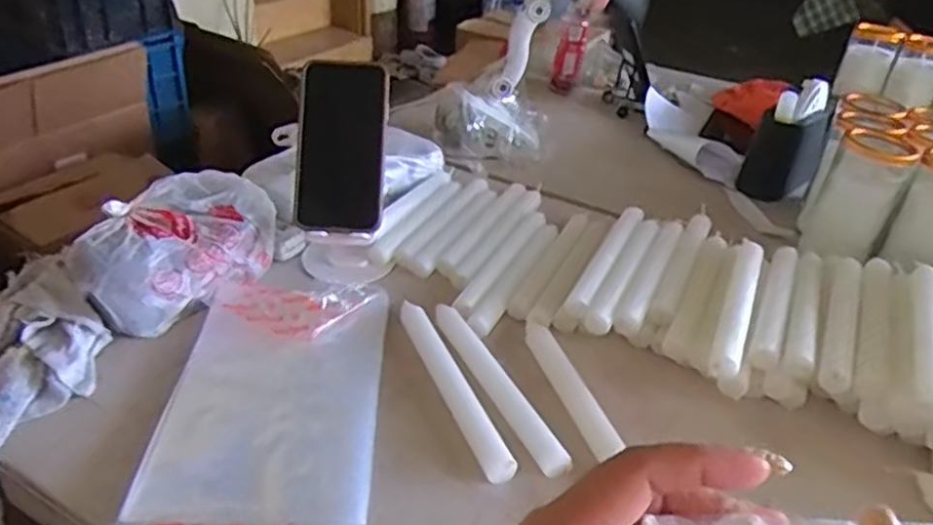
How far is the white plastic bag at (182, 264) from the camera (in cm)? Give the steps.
Opposite edges: (88, 297), (266, 193)
True size ≈ 18.6 cm
Size in the image = √((266 - 88)² + (297 - 193)²) = 206 px
Focal length ≈ 700 px
Depth = focal length · true size / size in the image = 700 · 18.6 / 206 = 63.2 cm
